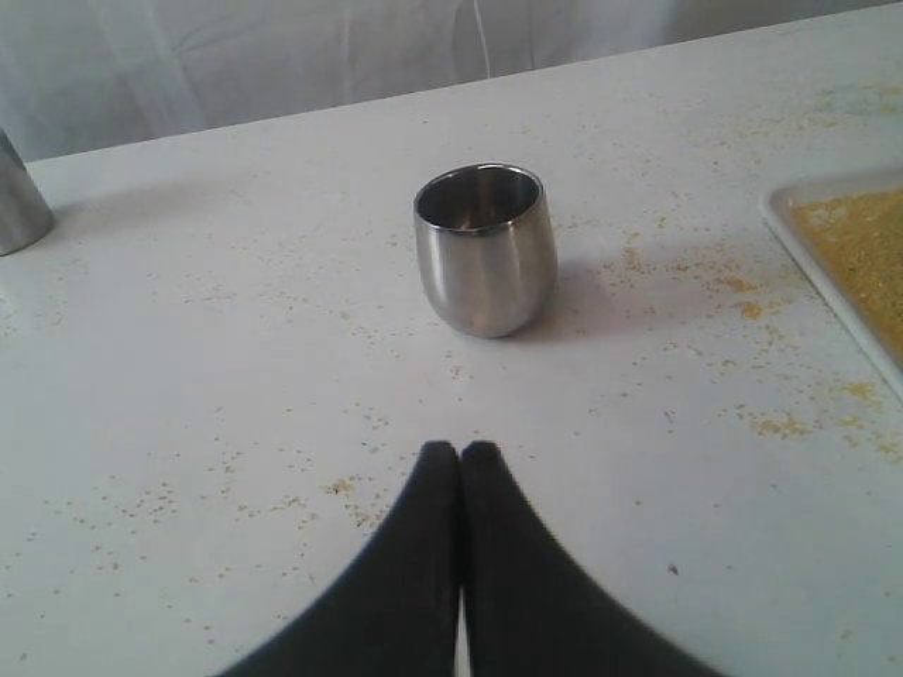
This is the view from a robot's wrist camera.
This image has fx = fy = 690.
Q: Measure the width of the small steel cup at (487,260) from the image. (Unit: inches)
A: approximately 3 inches
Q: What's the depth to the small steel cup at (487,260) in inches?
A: approximately 13 inches
